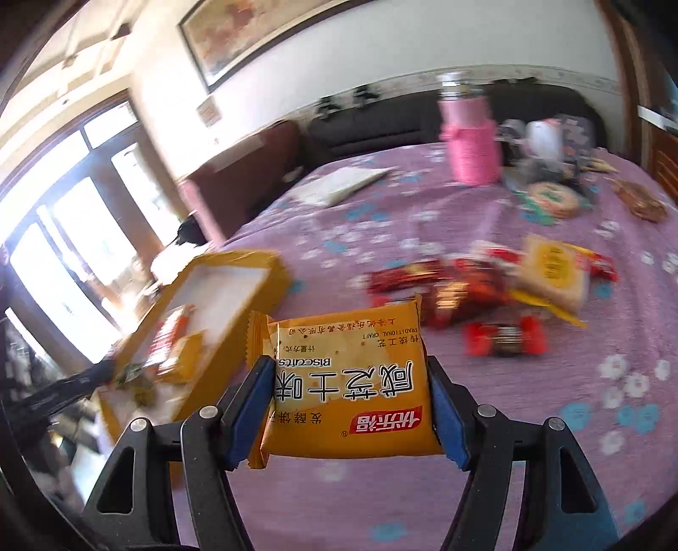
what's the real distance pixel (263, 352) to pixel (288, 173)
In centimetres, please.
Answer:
That's roughly 175.8 centimetres.
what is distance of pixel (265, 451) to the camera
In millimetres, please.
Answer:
I'd say 88 millimetres.
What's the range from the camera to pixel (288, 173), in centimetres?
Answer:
About 162.2 centimetres from the camera.
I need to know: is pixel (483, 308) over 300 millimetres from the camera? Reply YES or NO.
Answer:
NO
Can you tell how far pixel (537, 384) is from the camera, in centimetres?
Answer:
I'd estimate 14.2 centimetres.
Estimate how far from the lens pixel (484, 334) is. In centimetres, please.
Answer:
Looks like 17.7 centimetres.
